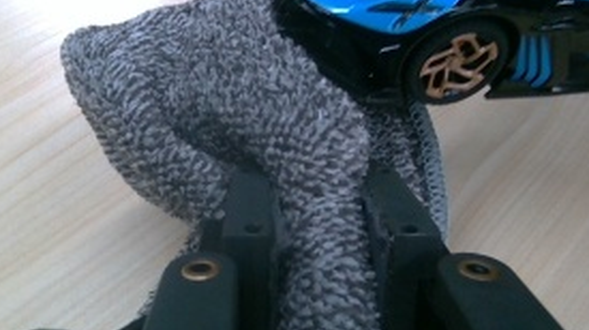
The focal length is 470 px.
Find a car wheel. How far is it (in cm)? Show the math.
Pixel: (457, 61)
Endpoints: (406, 86), (507, 35)
Size in pixels = sqrt((507 - 406)^2 + (86 - 35)^2) = 113 px
True size: about 2.3 cm
Depth = focal length * true size / size in pixels = 470 * 2.3 / 113 = 9.6 cm
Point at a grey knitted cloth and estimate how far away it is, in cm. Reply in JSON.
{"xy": [204, 97], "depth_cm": 9.9}
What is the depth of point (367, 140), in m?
0.10
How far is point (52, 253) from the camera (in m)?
0.17
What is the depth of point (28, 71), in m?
0.22
